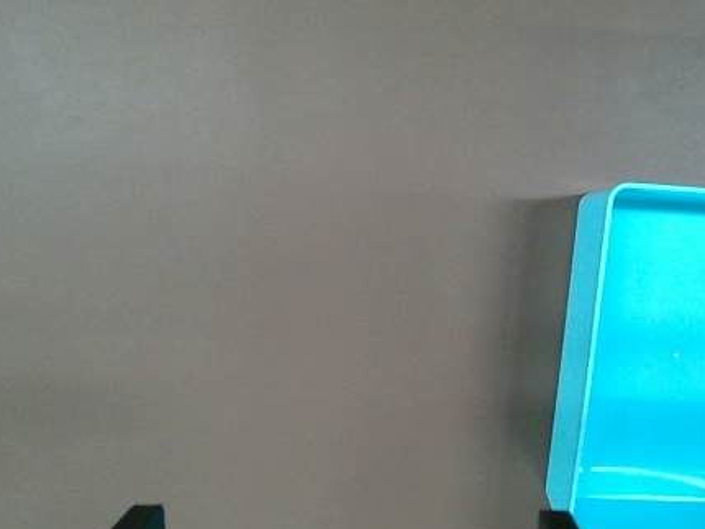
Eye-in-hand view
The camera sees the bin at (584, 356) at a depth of 48.9 centimetres.
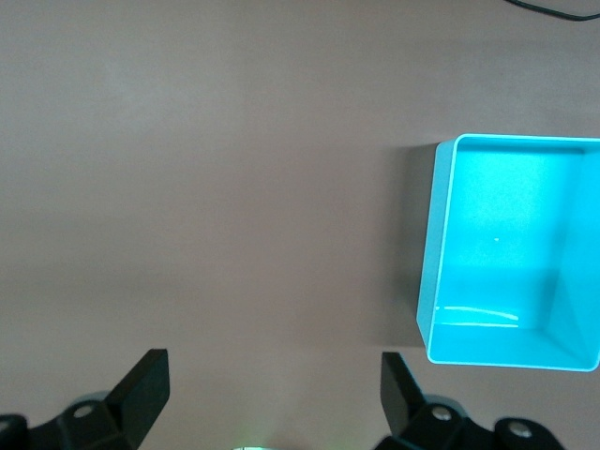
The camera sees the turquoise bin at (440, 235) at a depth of 47.5 centimetres.
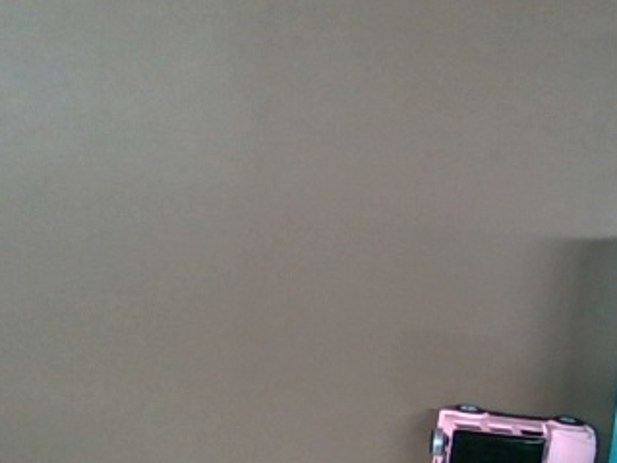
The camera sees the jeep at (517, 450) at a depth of 52.7 centimetres.
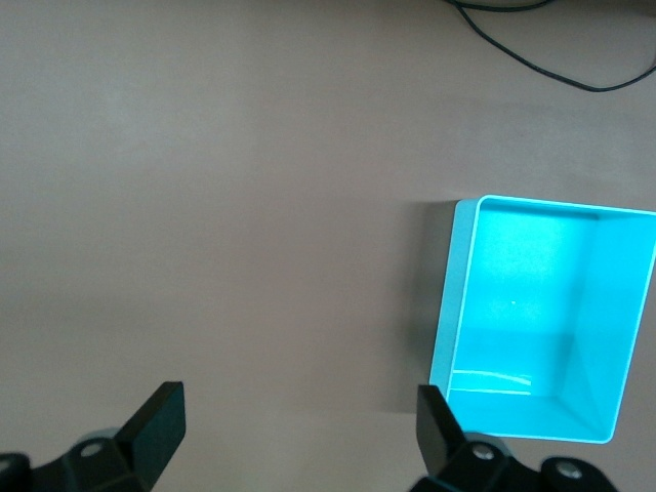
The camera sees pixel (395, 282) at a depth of 59.3 centimetres.
